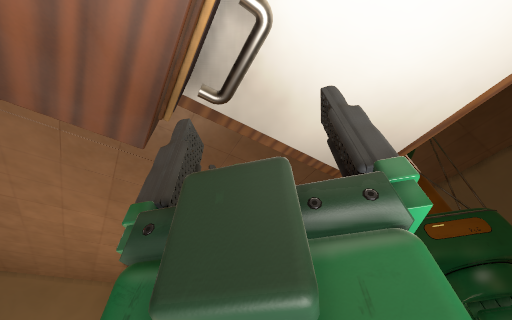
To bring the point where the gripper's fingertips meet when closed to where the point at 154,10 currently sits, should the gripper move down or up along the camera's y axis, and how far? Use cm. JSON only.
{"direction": "up", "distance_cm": 5.5}

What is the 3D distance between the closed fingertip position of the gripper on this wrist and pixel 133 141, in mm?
113

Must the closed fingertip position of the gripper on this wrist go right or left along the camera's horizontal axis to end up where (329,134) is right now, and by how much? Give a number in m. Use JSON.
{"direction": "right", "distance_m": 0.049}

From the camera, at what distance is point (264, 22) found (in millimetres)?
184

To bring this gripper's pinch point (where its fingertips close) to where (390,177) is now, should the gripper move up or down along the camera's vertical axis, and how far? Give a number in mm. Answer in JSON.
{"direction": "down", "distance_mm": 37}

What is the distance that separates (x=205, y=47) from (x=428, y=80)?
0.32 meters

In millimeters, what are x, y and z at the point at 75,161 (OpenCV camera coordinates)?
(-1236, 10, 1405)

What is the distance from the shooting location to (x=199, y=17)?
14.3 centimetres

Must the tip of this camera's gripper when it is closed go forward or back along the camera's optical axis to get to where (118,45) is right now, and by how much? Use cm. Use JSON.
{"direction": "back", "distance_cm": 2.6}

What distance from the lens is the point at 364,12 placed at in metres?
0.23

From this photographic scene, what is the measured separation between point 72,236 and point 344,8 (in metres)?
2.93

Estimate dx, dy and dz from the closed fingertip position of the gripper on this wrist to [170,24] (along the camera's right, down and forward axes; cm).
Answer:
(-5.1, -5.0, -3.3)

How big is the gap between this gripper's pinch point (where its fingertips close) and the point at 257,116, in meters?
0.18

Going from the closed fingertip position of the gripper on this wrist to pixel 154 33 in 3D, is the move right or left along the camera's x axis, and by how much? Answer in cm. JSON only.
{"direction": "left", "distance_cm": 6.2}

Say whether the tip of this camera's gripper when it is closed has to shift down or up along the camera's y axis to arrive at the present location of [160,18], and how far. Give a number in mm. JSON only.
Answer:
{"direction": "up", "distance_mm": 52}

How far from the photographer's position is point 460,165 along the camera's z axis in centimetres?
159.1

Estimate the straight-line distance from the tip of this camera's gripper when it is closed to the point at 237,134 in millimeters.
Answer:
1157

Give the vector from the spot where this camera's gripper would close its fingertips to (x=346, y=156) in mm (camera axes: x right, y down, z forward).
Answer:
(48, 29, -47)

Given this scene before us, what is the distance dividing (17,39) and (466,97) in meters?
0.51

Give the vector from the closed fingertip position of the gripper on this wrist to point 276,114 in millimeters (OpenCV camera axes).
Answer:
(32, -41, 170)
